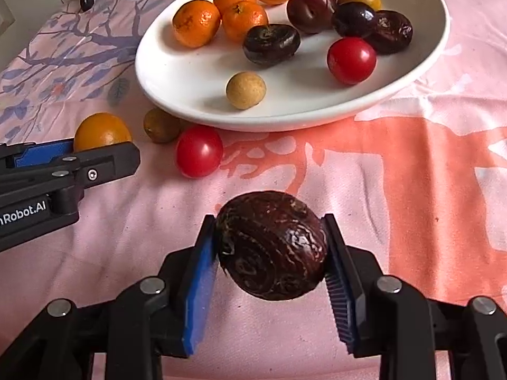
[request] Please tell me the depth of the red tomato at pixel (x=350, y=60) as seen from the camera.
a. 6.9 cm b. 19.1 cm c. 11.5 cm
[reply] b. 19.1 cm
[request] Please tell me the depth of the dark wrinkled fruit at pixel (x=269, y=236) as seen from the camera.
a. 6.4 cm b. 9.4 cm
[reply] b. 9.4 cm
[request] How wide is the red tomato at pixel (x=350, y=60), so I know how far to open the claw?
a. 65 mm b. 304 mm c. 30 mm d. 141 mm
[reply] c. 30 mm
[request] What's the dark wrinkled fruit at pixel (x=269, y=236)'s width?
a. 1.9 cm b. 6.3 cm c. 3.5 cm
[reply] c. 3.5 cm
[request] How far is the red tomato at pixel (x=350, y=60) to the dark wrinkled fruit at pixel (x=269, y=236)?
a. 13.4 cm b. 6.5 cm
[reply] a. 13.4 cm
